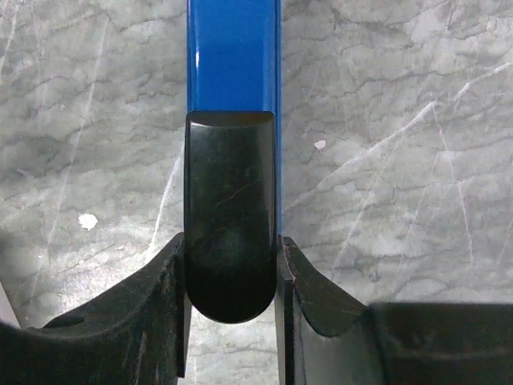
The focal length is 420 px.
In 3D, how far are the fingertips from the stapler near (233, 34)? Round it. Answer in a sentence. The gap from the gripper tips to the stapler near (233, 34) is around 3 inches.
